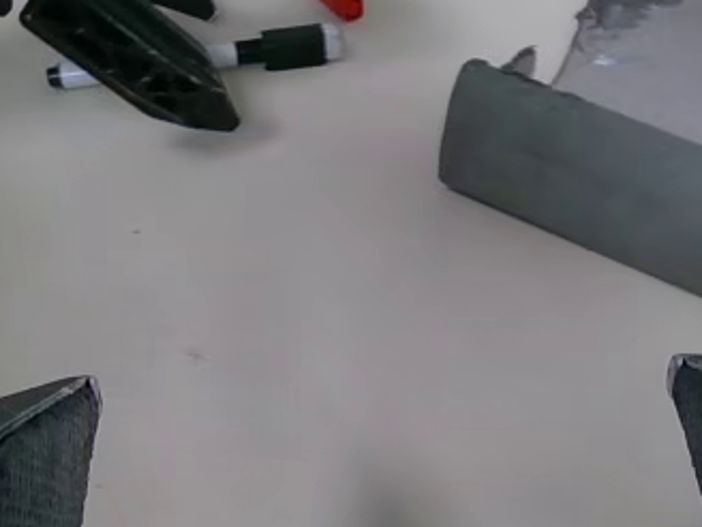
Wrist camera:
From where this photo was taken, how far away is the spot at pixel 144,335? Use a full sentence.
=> The image puts the spot at pixel 144,335 at a depth of 22.1cm.
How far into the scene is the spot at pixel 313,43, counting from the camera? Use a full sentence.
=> Along the camera's viewing axis, the spot at pixel 313,43 is 31.5cm out.
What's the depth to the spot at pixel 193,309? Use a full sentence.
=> The camera sees the spot at pixel 193,309 at a depth of 22.8cm.
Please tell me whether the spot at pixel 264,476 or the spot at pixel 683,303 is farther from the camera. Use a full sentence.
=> In this photo, of the spot at pixel 264,476 and the spot at pixel 683,303, the more distant one is the spot at pixel 683,303.
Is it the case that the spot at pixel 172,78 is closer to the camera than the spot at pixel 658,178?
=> no
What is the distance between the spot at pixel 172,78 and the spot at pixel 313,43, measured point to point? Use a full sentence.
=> A string stretched from the spot at pixel 172,78 to the spot at pixel 313,43 would measure 7.3cm.
